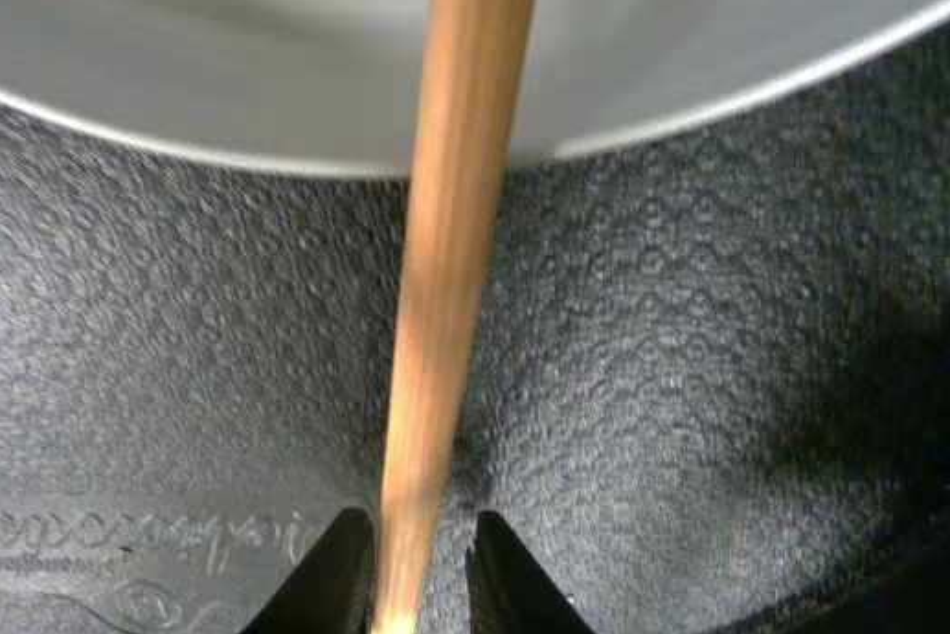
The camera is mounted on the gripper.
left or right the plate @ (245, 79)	left
